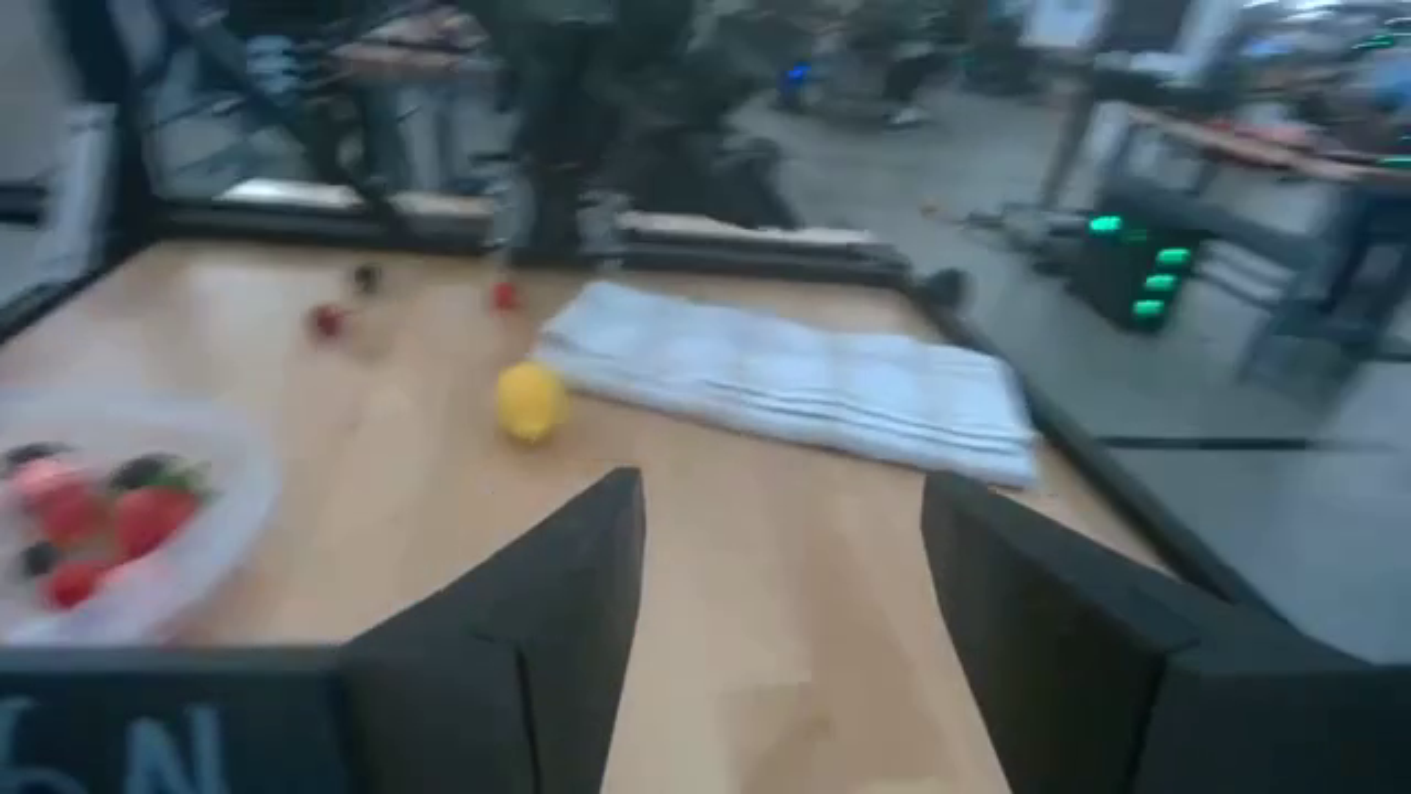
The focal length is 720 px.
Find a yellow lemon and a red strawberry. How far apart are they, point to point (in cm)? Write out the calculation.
Yellow lemon: pixel (532, 400), depth ≈ 42.6 cm
Red strawberry: pixel (155, 510), depth ≈ 29.6 cm
Offset in the image plane ≈ 13.6 cm
Depth offset = 42.6 − 29.6 = 13.0 cm
Total distance = √(offset in the image plane² + depth offset²) = √(13.6² + 13.0²) = 18.8 cm
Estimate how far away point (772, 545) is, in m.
0.39
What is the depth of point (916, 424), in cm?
49.2
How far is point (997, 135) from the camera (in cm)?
413.5
